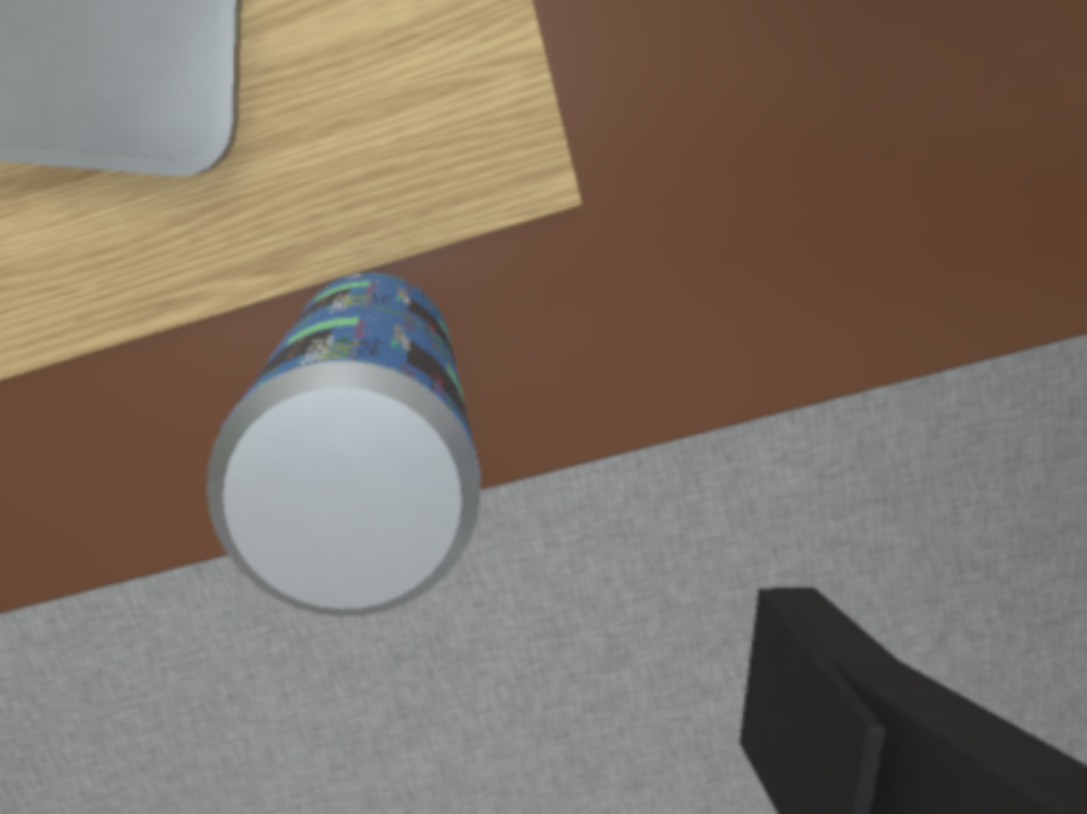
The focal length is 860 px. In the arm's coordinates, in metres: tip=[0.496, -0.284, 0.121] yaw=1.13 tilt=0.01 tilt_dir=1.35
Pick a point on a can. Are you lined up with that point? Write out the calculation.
Can: pixel (350, 454)
Spot straight below the gripper: (359, 491)
Offset right in the picture ~ -0.001 m
Offset up in the picture ~ 0.007 m
Picture right, in the arm's axes = (cos(yaw), sin(yaw)) = (cos(1.13), sin(1.13)) = (0.427, 0.904)
Picture up, in the arm's axes = (-sin(yaw), cos(yaw)) = (-0.904, 0.427)
Move = offset right * picture right + offset up * picture up = -0.001 * (0.427, 0.904) + 0.007 * (-0.904, 0.427) = (-0.007, 0.002) m
Goal = tip + move = (0.496, -0.284) + (-0.007, 0.002) = (0.489, -0.282) m
Length of the move = sqrt((-0.007)**2 + 0.002**2) = 0.007 m
Lined up (within 0.02 m)? 0.007 < 0.02, so yes
